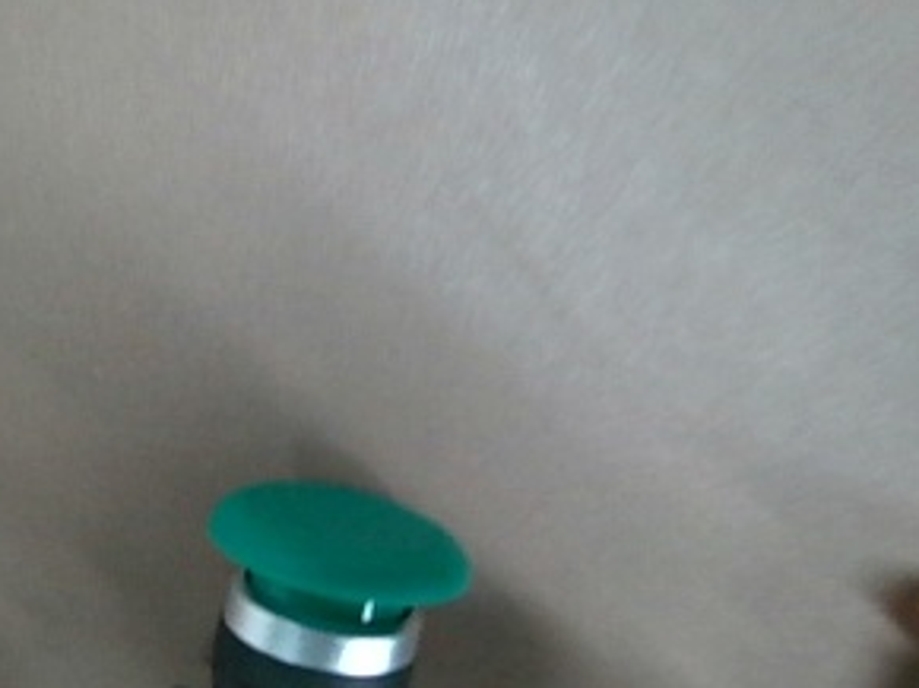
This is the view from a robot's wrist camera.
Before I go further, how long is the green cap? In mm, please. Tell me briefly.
Roughly 38 millimeters at its longest.
